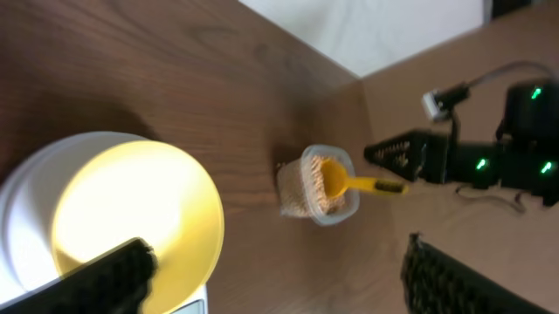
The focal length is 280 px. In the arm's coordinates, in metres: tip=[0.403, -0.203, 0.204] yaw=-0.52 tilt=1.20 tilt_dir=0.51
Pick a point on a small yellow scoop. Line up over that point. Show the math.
Small yellow scoop: at (338, 181)
Where the gripper would land: (52, 277)
Offset right in the image ≈ 0.326 m
Offset up in the image ≈ 0.163 m
Image right, in the arm's axes = (cos(yaw), sin(yaw)) = (cos(-0.52), sin(-0.52)) = (0.868, -0.497)
Image up, in the arm's axes = (-sin(yaw), cos(yaw)) = (0.497, 0.868)
Move = offset right × image right + offset up × image up = 0.326 × (0.868, -0.497) + 0.163 × (0.497, 0.868) = (0.364, -0.021) m
Goal = tip + move = (0.403, -0.203) + (0.364, -0.021) = (0.767, -0.224) m
Distance to move = √(0.364² + (-0.021)²) = 0.365 m
Lined up to begin with (within 0.02 m)? 0.365 ≥ 0.02, so no
